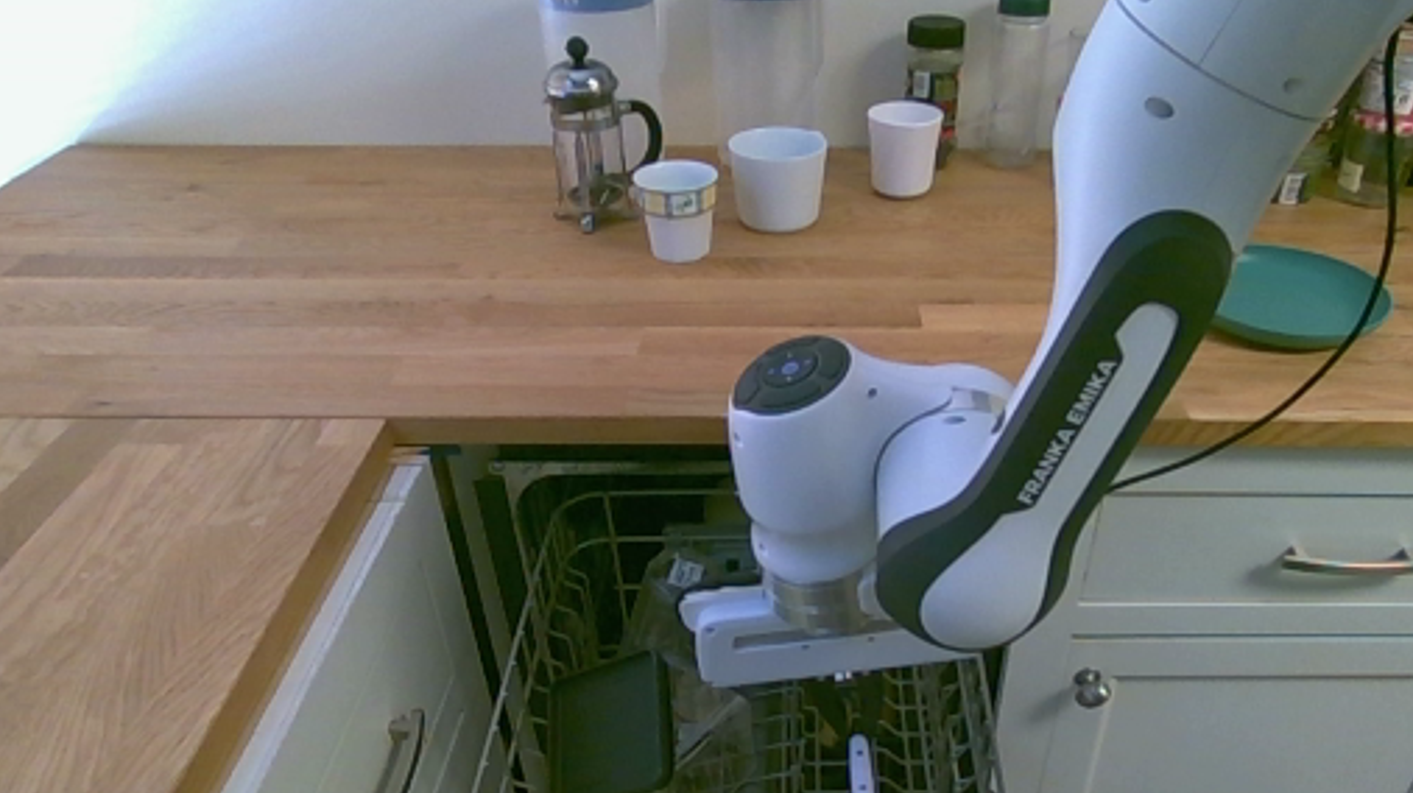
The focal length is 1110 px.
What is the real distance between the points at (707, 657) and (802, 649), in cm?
6.6
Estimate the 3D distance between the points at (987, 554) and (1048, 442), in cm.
6.6
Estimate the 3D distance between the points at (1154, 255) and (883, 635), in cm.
34.3
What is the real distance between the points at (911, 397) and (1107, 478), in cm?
13.0
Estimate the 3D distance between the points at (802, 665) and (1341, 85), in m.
0.47
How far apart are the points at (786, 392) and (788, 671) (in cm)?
24.1
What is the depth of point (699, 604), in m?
0.75
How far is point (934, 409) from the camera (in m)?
0.63
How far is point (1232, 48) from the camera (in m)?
0.45
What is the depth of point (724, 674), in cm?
77.6
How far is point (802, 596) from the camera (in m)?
0.69
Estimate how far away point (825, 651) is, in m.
0.76
